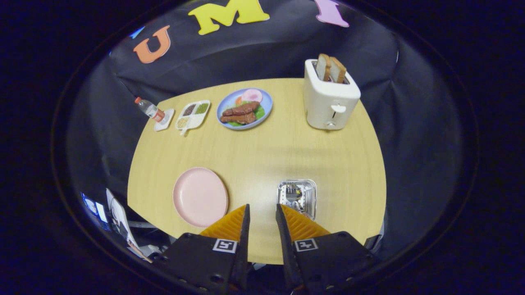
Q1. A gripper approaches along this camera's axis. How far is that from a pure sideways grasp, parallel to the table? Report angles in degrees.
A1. 65

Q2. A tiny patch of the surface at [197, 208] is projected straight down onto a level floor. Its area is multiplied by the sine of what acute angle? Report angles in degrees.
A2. 86

